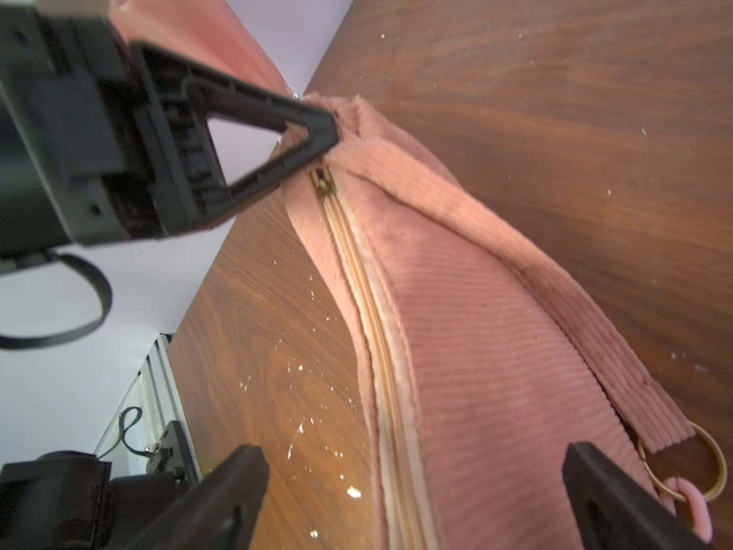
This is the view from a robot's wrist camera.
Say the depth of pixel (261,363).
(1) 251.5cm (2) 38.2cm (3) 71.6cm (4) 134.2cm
2
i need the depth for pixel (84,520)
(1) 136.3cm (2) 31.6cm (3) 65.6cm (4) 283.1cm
2
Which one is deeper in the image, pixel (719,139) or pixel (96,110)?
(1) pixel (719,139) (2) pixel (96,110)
1
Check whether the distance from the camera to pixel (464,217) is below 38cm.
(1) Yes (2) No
1
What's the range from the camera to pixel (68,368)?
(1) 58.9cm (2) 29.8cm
1
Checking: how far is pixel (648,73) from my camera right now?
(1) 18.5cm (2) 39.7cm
1
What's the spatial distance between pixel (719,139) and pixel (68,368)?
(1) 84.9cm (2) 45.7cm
1
